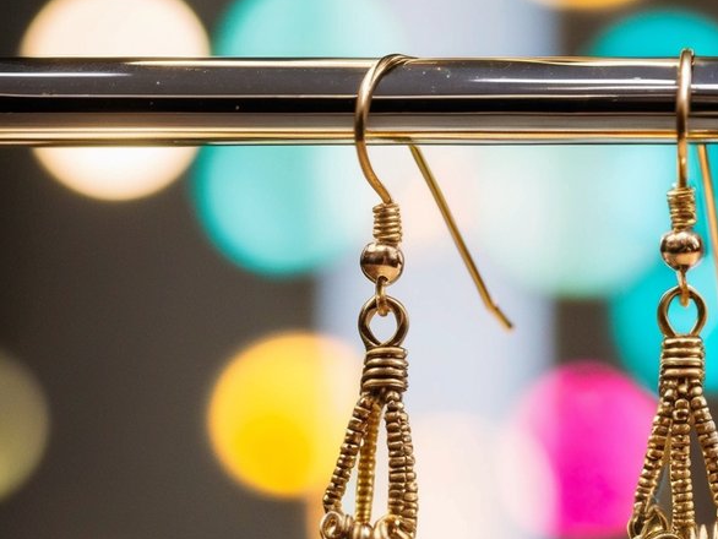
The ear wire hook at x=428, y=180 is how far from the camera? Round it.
The ear wire hook at x=428, y=180 sits about 0.13 m away.

